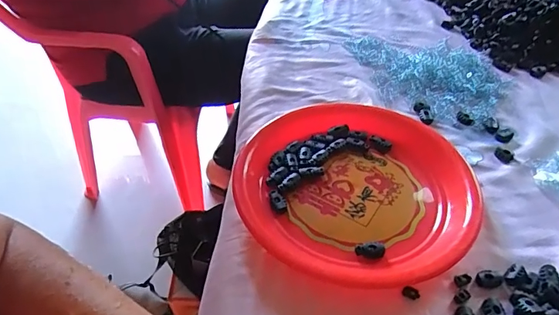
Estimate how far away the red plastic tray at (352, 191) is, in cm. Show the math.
Edge pixels: (233, 194), (482, 196)
Physical size ≈ 28.3 cm
Size in pixels = √((482 − 233)² + (196 − 194)²) = 249 px
Focal length ≈ 430 px
Distance = focal length × physical size ÷ size in pixels = 430 × 28.3 ÷ 249 = 48.9 cm
